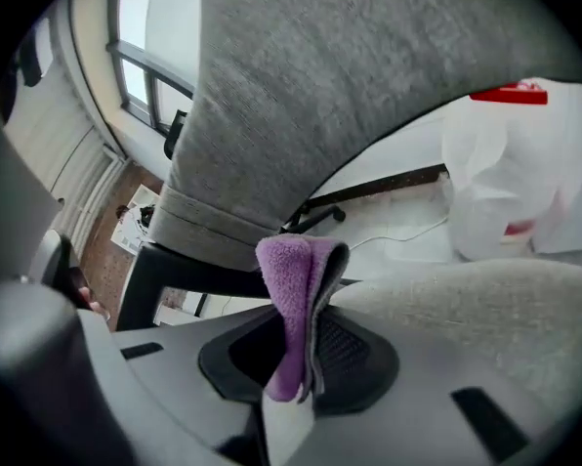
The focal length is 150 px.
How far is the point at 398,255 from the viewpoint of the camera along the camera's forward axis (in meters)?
0.551

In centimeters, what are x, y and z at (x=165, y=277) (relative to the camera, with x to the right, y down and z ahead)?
(-12.1, 4.3, 11.5)

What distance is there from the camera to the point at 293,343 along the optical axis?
0.088 m

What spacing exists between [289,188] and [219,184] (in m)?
0.063

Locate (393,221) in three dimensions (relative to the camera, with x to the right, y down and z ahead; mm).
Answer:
(505, -59, 638)

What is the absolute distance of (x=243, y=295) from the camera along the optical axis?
165mm

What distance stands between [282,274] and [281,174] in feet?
0.279

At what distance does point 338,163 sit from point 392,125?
0.189ft

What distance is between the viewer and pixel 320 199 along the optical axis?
1085 mm

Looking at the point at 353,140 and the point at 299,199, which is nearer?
the point at 353,140

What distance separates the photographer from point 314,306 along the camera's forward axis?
0.303ft

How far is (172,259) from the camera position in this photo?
0.119 metres

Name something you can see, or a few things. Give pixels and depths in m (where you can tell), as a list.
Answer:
- backrest (308, 105)
- cloth (295, 291): 0.091 m
- seat (472, 310)
- white plastic bag (513, 184)

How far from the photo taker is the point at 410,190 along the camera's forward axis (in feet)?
2.066

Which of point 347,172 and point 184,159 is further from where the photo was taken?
point 347,172

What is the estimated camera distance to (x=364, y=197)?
0.842 m

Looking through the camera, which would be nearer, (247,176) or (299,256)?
(299,256)

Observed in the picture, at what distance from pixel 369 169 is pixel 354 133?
28.34 inches
